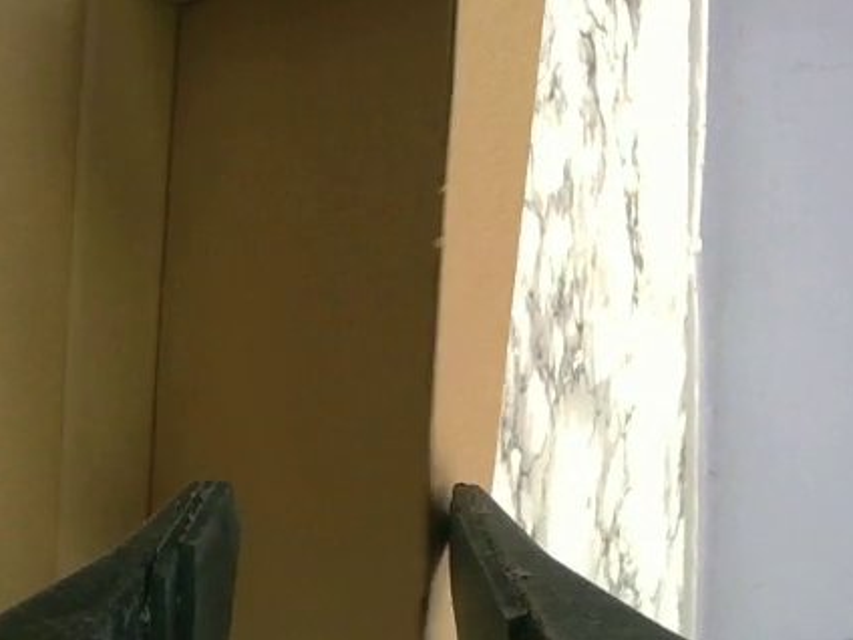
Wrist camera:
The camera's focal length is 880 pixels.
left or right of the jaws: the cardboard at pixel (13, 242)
Left
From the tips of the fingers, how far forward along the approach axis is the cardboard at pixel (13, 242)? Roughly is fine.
10 centimetres
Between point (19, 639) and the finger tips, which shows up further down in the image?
Point (19, 639)
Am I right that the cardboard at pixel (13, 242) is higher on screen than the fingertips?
Yes
